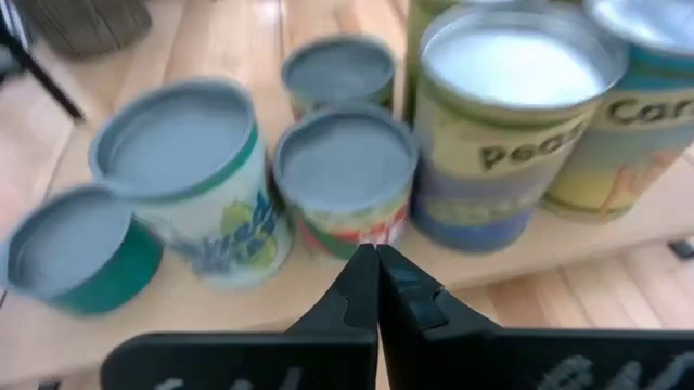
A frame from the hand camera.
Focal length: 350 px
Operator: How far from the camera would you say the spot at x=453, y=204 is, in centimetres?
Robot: The z-distance from the camera to the spot at x=453, y=204 is 15.1 centimetres.
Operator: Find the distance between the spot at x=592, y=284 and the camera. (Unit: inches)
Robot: The range from the camera to the spot at x=592, y=284 is 8.2 inches.
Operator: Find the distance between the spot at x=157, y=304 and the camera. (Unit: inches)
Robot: Looking through the camera, the spot at x=157, y=304 is about 7.1 inches away.
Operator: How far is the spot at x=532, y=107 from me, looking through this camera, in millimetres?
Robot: The estimated depth of the spot at x=532, y=107 from the camera is 109 millimetres.
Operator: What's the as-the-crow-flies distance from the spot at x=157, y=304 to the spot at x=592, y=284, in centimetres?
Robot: A straight line from the spot at x=157, y=304 to the spot at x=592, y=284 would be 24.8 centimetres long.
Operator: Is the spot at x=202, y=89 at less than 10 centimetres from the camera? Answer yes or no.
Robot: no
